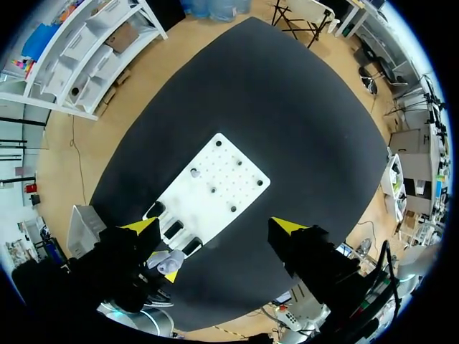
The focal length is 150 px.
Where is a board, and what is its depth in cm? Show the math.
Location: (216, 183)
Edge pixels: (180, 173), (229, 223)
Size in pixels = sqrt((229 - 180)**2 + (223 - 173)**2) = 70 px
Physical size ~ 15.8 cm
Distance from the camera = focal length * physical size / size in pixels = 150 * 15.8 / 70 = 33.9 cm
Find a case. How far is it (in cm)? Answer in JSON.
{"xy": [166, 264], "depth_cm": 18.2}
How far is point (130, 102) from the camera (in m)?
1.152
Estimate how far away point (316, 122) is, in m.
0.301
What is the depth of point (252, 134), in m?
0.319
